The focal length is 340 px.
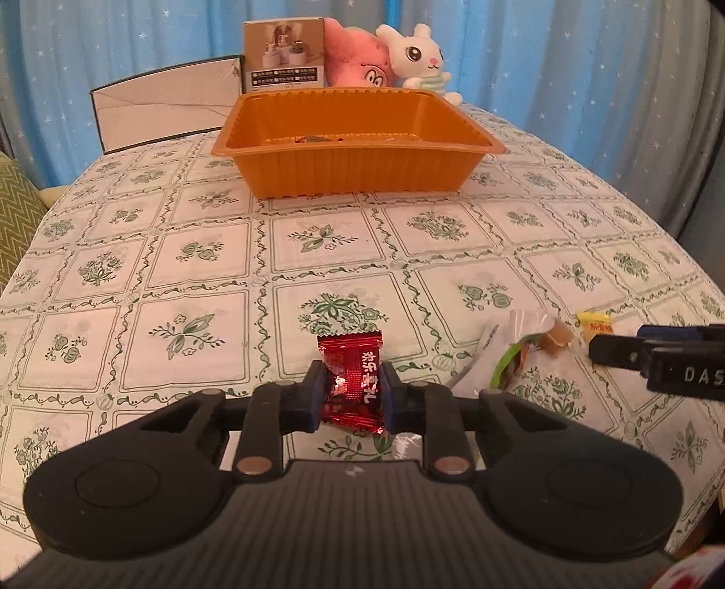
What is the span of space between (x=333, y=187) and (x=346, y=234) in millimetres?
67

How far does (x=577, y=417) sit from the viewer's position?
157 millimetres

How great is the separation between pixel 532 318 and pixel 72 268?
37.3cm

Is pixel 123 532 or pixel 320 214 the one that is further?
pixel 320 214

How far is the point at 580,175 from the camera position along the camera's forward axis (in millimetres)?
428

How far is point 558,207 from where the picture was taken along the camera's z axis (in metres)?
0.339

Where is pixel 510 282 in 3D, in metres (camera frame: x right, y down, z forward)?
(0.119, -0.003, 0.239)

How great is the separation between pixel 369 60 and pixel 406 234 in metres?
0.425

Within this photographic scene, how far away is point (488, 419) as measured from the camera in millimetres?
83

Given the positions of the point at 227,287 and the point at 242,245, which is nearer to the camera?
the point at 227,287

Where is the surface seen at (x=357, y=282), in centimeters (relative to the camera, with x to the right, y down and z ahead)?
(0.2, -0.3, 23.6)

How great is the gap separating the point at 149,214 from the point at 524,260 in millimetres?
361

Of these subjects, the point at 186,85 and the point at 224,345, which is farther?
the point at 186,85

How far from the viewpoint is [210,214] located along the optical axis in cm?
29.8

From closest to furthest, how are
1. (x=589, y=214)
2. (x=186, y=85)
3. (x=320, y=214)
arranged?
1. (x=320, y=214)
2. (x=589, y=214)
3. (x=186, y=85)

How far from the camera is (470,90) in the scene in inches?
30.07

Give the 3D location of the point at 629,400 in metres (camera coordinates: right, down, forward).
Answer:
(0.182, 0.075, 0.159)

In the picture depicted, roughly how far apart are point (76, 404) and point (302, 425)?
0.552 feet

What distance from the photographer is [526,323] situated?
17.3cm

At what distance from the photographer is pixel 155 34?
1.931 feet

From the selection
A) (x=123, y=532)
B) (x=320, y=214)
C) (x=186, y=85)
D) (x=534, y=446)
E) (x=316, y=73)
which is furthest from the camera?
(x=316, y=73)

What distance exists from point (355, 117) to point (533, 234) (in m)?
0.284

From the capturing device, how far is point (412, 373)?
183mm
